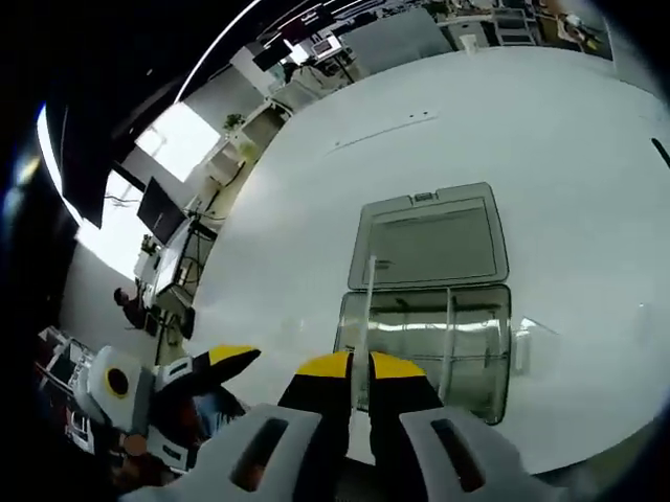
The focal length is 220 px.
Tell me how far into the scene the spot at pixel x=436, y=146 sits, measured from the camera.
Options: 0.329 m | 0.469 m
0.329 m
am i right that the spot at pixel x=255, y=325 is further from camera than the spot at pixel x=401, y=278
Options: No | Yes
Yes
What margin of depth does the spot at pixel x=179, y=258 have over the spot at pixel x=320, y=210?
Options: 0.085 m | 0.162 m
0.162 m
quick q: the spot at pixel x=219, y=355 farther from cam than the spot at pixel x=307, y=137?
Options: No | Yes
No
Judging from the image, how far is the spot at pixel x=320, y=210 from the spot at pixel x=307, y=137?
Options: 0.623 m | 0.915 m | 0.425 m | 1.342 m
0.425 m
